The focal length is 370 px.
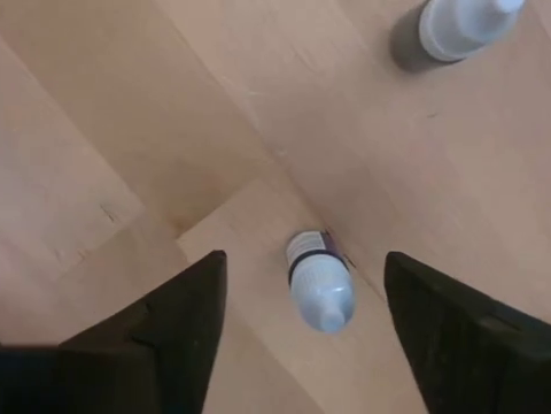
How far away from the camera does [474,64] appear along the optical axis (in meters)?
0.119

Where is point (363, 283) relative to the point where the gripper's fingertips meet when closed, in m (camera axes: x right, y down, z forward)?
(0.021, 0.009, 0.026)

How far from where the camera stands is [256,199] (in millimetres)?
129

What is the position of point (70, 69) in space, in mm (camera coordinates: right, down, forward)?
(-67, -45, 121)

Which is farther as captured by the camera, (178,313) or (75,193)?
(75,193)

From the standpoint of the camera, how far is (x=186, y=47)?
119mm

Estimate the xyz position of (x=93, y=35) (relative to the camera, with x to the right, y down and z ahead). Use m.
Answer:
(-0.058, -0.055, 0.118)

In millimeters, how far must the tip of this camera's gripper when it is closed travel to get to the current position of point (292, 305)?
34

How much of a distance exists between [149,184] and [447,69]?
0.348 ft

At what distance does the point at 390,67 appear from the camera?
0.120 metres

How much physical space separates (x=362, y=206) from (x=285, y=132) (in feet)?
0.121

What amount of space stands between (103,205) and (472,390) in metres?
0.120

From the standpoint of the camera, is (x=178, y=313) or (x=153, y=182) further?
(x=153, y=182)

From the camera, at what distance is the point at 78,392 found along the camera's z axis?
0.117 ft

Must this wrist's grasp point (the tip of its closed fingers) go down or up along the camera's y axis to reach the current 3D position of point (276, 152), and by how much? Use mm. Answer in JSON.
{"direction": "up", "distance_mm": 37}

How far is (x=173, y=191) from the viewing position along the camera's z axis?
0.129 m

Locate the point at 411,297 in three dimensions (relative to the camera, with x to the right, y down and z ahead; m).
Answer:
(0.033, 0.022, 0.090)

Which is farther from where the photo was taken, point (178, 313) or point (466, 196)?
point (466, 196)

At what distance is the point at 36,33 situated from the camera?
0.388 ft

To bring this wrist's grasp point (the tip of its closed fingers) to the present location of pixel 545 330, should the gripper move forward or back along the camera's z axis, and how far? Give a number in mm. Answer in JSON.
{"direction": "back", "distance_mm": 48}

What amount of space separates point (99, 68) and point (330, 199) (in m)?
0.088

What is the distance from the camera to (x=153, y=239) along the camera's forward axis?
0.132 m

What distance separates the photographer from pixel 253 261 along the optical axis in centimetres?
13.4

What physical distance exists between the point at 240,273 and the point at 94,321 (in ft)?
0.191
